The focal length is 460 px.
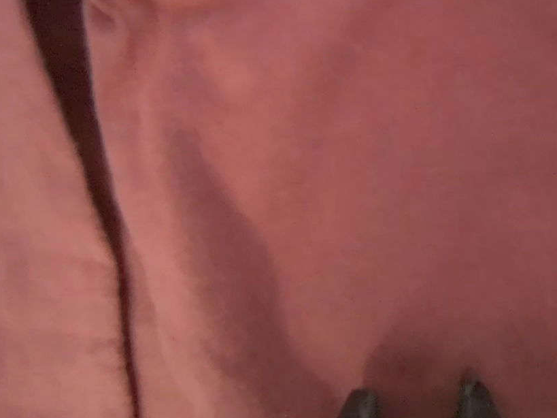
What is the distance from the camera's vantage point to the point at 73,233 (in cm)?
12.0

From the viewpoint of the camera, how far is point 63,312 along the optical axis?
12.5cm

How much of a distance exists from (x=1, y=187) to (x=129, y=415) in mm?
57

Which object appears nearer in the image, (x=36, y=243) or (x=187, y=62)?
(x=187, y=62)

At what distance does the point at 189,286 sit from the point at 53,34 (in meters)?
0.063

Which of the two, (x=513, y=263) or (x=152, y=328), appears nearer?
(x=513, y=263)

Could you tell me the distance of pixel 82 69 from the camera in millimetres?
119

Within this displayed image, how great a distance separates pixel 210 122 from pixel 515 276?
0.223ft

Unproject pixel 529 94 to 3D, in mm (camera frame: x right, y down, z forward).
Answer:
(47, -20, 76)

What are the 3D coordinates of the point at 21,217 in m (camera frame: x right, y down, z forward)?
(-0.055, 0.001, 0.126)

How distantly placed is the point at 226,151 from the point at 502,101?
0.186 feet

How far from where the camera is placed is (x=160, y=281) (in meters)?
0.110

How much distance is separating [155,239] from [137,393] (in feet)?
0.122

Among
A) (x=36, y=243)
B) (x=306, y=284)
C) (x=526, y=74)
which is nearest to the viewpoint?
(x=526, y=74)

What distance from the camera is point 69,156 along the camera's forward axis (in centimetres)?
11.7

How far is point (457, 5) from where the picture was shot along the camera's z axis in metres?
0.079

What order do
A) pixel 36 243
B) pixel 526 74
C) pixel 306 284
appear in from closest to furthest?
pixel 526 74, pixel 306 284, pixel 36 243

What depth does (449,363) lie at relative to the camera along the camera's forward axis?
88mm

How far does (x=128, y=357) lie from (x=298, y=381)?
43 millimetres

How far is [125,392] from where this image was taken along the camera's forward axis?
12.3 cm

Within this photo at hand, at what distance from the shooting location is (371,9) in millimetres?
85

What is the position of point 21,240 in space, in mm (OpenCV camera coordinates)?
(-55, 6, 127)

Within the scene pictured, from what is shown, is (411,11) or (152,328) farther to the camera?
(152,328)
